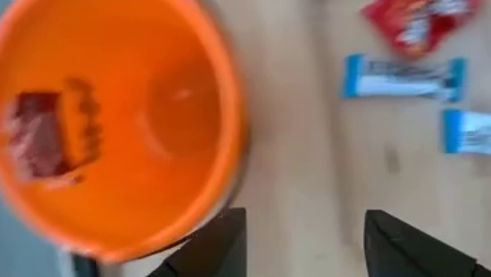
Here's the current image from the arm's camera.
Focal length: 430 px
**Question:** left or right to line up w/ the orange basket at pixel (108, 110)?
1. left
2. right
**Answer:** 1

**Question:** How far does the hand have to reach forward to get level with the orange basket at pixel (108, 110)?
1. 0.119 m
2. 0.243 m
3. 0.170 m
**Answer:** 2

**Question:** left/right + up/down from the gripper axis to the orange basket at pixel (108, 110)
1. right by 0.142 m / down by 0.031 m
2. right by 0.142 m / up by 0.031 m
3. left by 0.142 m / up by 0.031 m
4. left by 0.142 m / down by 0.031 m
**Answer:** 4

